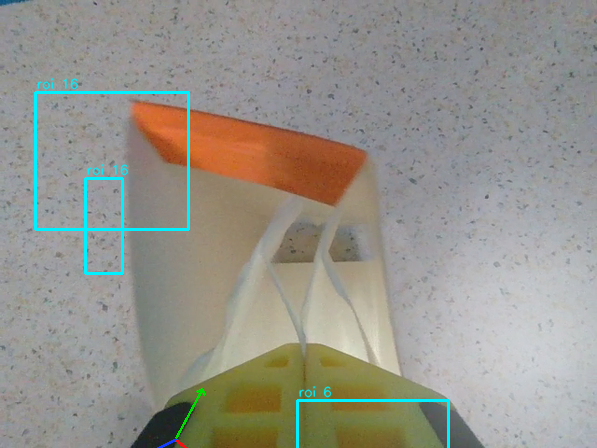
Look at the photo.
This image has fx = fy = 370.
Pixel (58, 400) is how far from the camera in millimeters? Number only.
190
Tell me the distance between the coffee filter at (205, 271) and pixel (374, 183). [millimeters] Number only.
111
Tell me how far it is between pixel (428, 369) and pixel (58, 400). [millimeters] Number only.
197
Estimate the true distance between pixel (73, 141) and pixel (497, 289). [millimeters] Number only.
267
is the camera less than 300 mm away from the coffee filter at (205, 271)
yes
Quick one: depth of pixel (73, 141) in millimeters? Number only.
224
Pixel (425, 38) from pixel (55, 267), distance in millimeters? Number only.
270
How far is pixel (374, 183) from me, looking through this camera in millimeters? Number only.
217
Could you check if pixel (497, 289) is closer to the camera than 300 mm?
yes
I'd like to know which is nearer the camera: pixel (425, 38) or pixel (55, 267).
pixel (55, 267)
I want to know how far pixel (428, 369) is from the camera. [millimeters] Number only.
193
